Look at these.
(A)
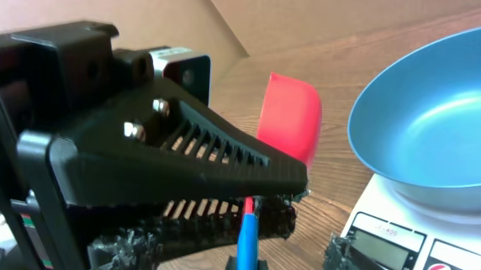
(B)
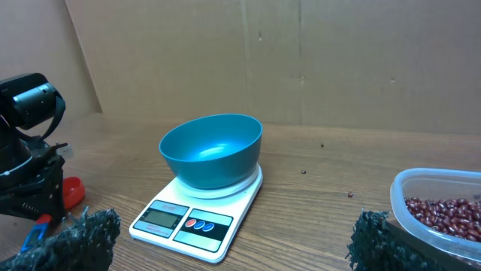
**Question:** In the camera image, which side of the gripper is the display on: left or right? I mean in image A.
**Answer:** right

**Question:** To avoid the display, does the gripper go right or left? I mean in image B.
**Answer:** right

